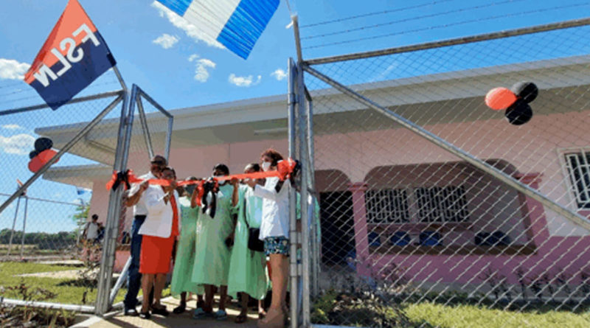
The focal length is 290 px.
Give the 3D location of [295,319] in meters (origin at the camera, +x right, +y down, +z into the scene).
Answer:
(0.00, 1.19, 2.21)

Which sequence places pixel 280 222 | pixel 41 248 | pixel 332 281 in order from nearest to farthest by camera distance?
pixel 280 222 → pixel 332 281 → pixel 41 248

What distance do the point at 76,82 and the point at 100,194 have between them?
327 inches

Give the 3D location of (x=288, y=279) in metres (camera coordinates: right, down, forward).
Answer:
(-0.06, 1.18, 2.94)

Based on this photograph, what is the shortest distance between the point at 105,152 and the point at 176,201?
7.01 metres

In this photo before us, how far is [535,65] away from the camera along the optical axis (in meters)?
5.09

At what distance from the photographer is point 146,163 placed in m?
7.98

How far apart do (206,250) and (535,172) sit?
6.39 m

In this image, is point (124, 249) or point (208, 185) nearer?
point (208, 185)

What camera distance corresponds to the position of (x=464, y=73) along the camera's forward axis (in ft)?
17.6

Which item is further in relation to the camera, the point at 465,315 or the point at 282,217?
the point at 465,315

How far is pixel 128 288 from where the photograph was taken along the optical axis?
2.96m

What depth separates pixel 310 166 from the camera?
11.6 ft

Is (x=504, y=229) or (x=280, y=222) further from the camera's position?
(x=504, y=229)

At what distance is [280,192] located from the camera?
2.68 m

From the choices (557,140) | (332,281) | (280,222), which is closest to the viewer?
(280,222)

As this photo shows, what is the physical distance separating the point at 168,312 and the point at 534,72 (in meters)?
6.76

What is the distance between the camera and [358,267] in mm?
6039

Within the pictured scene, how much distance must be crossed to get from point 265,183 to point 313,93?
339 cm

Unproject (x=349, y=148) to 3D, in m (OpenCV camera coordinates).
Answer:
(1.28, -0.37, 6.85)

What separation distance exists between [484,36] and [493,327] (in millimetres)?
3131

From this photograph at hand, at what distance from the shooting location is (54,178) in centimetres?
1102

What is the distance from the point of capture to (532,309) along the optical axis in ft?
13.8
